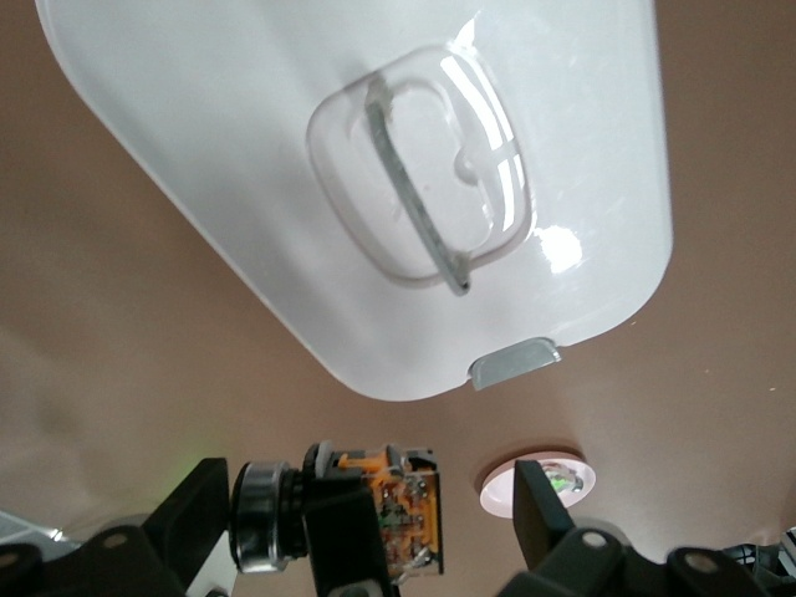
### In which lateral direction, left or right, does the switch @ column 404, row 505 sit relative to the gripper?
Right.

### How far away does the switch @ column 404, row 505 sit from the point where this was shot, in centimeters?
Approx. 16.5 cm.

### In the gripper's frame of reference, is the switch @ column 404, row 505 up or down from the jaws' axis, and how much, in centimeters?
Down 0.7 cm.

